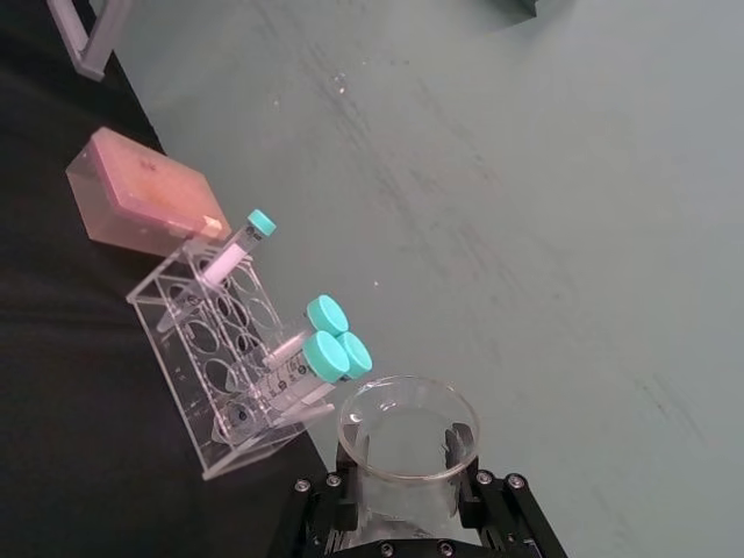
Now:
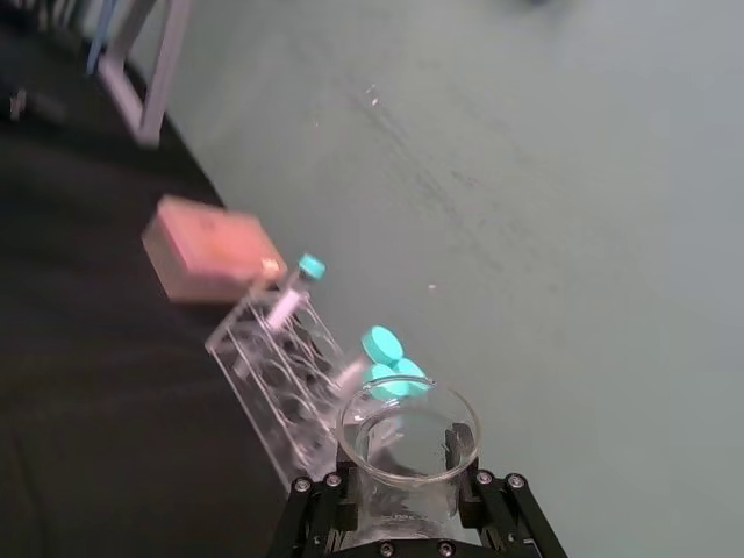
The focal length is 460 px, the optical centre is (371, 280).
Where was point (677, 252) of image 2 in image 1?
[615, 275]
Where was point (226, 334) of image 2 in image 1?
[153, 285]
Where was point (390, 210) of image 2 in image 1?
[342, 201]
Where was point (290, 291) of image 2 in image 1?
[233, 245]
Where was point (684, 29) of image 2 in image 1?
[642, 68]
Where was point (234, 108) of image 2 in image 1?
[191, 75]
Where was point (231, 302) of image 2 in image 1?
[163, 255]
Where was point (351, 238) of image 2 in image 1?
[299, 225]
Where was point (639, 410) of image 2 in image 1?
[565, 425]
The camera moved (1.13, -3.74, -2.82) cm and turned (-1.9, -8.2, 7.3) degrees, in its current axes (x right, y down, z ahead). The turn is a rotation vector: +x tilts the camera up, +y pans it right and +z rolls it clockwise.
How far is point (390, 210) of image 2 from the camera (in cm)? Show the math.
In image 1: (342, 201)
Lens distortion: small
Without the rotation = (342, 201) rotated by (1.9, 8.2, -7.3) degrees = (397, 185)
Shift in y = 185 − 210 = -25 px
Pixels from centre = 185 − 280 = -95 px
Depth = (focal length × move down − pixels from centre × move ahead) / shift = (460 × (-3.74) − (-95) × (-2.82)) / (-25) = (-1720.4 − 267.9) / (-25) = -1988.3 / (-25) = 79.5 cm
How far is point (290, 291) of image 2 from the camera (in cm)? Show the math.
In image 1: (233, 245)
Lens distortion: small
Without the rotation = (233, 245) rotated by (1.9, 8.2, -7.3) degrees = (298, 244)
Shift in y = 244 − 291 = -47 px
Pixels from centre = 244 − 280 = -36 px
Depth = (focal length × move down − pixels from centre × move ahead) / shift = (460 × (-3.74) − (-36) × (-2.82)) / (-47) = (-1720.4 − 101.52) / (-47) = -1821.92 / (-47) = 38.8 cm
